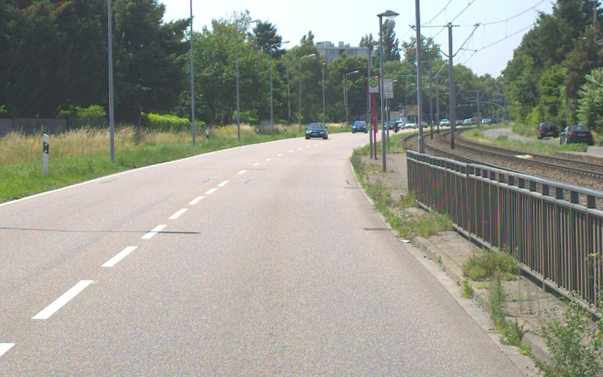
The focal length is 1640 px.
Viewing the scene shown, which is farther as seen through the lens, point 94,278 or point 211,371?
point 94,278

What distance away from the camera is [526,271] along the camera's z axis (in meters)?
15.0

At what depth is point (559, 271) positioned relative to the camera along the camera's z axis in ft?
45.3

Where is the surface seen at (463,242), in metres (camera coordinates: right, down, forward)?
(1.87, 0.62, 18.92)

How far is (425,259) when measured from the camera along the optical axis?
692 inches

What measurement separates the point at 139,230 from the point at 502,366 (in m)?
12.3

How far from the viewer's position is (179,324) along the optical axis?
1211 centimetres

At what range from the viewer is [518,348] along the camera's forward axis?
11115mm

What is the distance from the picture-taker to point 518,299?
12748mm

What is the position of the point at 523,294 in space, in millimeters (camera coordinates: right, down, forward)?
(1804, 853, 13384)

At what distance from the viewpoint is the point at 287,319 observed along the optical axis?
1242 cm

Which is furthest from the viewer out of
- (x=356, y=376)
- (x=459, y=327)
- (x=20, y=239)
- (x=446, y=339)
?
(x=20, y=239)

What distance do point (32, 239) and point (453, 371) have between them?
10.8 metres

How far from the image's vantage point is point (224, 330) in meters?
11.8

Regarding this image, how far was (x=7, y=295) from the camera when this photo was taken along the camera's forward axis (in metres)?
13.9

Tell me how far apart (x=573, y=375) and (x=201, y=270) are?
7.28 metres

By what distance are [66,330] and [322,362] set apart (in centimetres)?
223

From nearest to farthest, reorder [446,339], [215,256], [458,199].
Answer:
[446,339] < [215,256] < [458,199]

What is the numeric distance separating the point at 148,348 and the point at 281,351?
0.94m

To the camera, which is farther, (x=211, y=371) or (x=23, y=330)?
(x=23, y=330)

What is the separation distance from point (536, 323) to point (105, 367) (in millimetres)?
3245

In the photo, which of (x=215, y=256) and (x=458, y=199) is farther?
(x=458, y=199)

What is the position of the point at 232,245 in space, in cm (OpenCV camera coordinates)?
(-82, 67, 1935)
